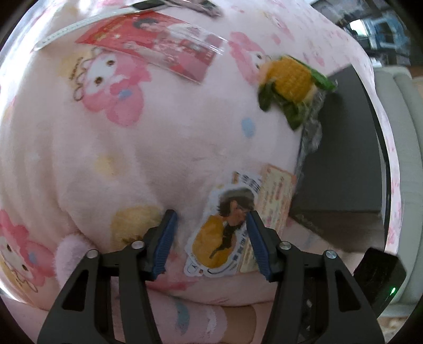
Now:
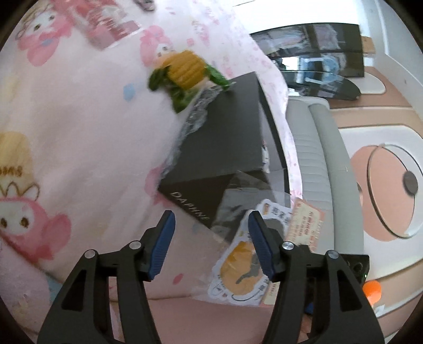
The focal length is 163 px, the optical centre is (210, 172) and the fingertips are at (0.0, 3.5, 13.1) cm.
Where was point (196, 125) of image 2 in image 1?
[314, 142]
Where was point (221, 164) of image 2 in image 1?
[346, 194]
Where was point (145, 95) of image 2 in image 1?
[262, 122]
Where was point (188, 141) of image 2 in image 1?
[310, 163]
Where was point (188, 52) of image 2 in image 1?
[288, 60]
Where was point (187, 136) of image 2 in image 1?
[307, 156]
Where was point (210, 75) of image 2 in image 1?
[316, 81]
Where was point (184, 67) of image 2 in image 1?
[291, 80]
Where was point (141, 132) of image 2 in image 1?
[267, 167]
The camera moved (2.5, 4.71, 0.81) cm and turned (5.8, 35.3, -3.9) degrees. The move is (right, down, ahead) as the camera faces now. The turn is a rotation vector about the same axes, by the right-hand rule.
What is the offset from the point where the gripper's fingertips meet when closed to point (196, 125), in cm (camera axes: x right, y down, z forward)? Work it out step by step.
Same point in image 1: (314, 142)
Lens distortion: significant, but it mostly cancels in the depth
With the camera's turn undone = (314, 142) rotated by (-5.8, -35.3, 3.9) degrees = (203, 165)
Disparity in y = 165 - 125 = 40 px
Pixels from centre = 165 - 172 = -7 px
Depth = (focal length * move down - pixels from centre * move ahead) / disparity = (163 * 4.71 - (-7) * 0.81) / 40 = (767.73 - (-5.67)) / 40 = 773.4 / 40 = 19.3 cm
Right of the camera ≈ -1.7 cm
Down from the camera ≈ -5.8 cm
Offset = (right, down, depth) - fingertips = (-1.7, -5.8, 19.3) - (0.0, 3.5, 13.1) = (-1.7, -9.3, 6.2) cm
Between the fingers? no
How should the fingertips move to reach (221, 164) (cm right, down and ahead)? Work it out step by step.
Same point in image 1: (346, 194)
Lens distortion: too large to triangulate
Estimated depth ≈ 13.6 cm
Right of the camera = (x - centre x) * depth / focal length = (221 - 210) * 13.6 / 163 = 0.9 cm
Down from the camera = (y - centre y) * depth / focal length = (164 - 172) * 13.6 / 163 = -0.7 cm
Offset = (right, down, depth) - fingertips = (0.9, -0.7, 13.6) - (0.0, 3.5, 13.1) = (0.9, -4.2, 0.5) cm
Between the fingers? no
